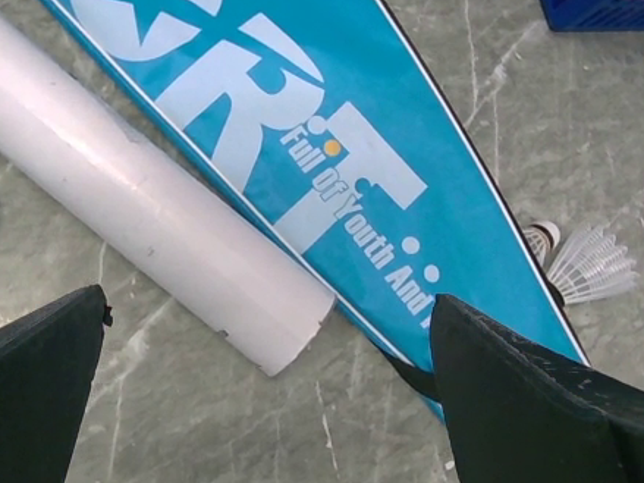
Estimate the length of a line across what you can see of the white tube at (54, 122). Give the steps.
Physical span ~ 5.9 cm
Opposite edges: (18, 166), (83, 88)
Span in pixels = sqrt((83 - 18)**2 + (166 - 88)**2) = 102 px
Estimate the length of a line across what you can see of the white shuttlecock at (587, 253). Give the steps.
Physical span ~ 5.7 cm
Opposite edges: (582, 226), (597, 298)
Span in pixels = sqrt((597 - 582)**2 + (298 - 226)**2) = 74 px
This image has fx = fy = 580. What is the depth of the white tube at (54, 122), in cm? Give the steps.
Depth = focal length * physical span / span in pixels = 580 * 5.9 / 102 = 33.5 cm
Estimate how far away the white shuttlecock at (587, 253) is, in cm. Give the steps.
Depth = focal length * physical span / span in pixels = 580 * 5.7 / 74 = 44.7 cm
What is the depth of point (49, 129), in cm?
32.0
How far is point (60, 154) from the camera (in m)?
0.32
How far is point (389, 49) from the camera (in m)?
0.41
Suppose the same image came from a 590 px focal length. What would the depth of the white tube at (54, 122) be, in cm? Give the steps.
Depth = focal length * physical span / span in pixels = 590 * 5.9 / 102 = 34.1 cm
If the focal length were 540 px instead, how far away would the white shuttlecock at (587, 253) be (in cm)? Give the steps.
Depth = focal length * physical span / span in pixels = 540 * 5.7 / 74 = 41.6 cm
